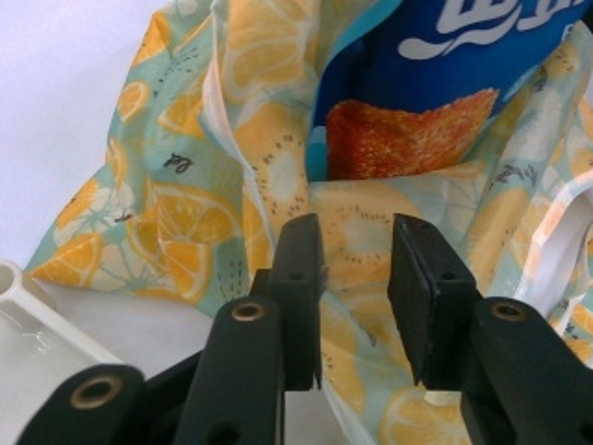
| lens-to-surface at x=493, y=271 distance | 14.3 cm |
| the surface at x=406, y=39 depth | 10.2 cm |
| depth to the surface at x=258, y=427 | 4.8 cm |
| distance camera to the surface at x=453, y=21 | 10.0 cm |
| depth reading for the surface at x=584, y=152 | 19.5 cm |
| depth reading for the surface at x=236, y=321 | 6.9 cm |
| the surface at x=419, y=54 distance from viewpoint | 10.7 cm |
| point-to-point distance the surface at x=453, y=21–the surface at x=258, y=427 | 10.2 cm |
